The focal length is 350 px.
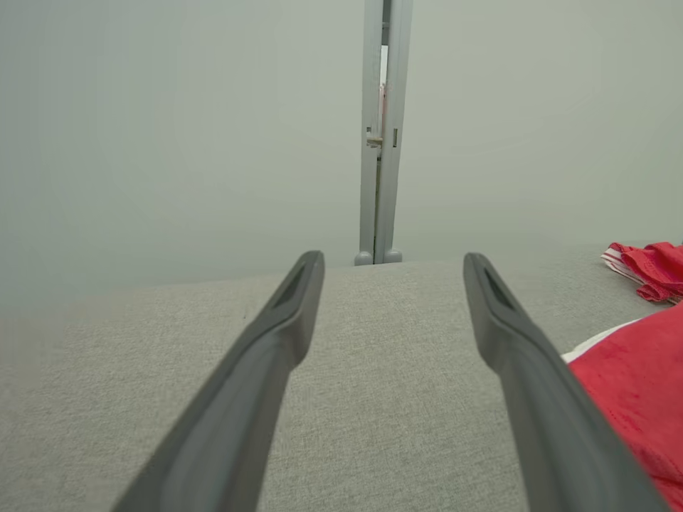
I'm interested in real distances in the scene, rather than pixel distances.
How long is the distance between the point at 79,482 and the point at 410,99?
667 mm

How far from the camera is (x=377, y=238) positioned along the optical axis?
768mm

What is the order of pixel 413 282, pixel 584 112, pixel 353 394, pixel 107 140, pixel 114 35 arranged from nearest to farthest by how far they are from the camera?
pixel 353 394 → pixel 413 282 → pixel 114 35 → pixel 107 140 → pixel 584 112

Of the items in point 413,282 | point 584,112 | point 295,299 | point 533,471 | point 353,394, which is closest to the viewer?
point 533,471

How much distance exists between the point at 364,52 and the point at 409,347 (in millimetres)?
526

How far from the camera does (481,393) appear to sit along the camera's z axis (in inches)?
10.11

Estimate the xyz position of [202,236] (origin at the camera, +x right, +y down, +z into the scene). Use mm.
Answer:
(-264, -39, 697)

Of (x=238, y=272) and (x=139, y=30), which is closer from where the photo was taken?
(x=139, y=30)

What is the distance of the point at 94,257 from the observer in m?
0.684

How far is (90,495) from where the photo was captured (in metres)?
0.210

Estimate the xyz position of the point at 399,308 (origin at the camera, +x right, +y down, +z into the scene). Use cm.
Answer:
(6.1, 5.4, 35.8)

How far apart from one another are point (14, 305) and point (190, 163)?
1.435ft

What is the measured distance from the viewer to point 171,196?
65.5cm

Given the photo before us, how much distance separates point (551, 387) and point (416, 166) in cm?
68.1

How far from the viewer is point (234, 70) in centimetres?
57.9

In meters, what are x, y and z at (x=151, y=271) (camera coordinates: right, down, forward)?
(-0.365, 0.029, 0.713)

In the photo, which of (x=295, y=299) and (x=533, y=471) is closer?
(x=533, y=471)

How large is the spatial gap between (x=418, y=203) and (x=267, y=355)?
70.2 centimetres

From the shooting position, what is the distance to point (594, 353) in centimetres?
22.1

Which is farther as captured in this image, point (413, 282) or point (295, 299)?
point (413, 282)

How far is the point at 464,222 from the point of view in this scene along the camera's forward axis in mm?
775

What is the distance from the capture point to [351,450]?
0.739ft

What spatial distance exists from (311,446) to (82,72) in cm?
64.0
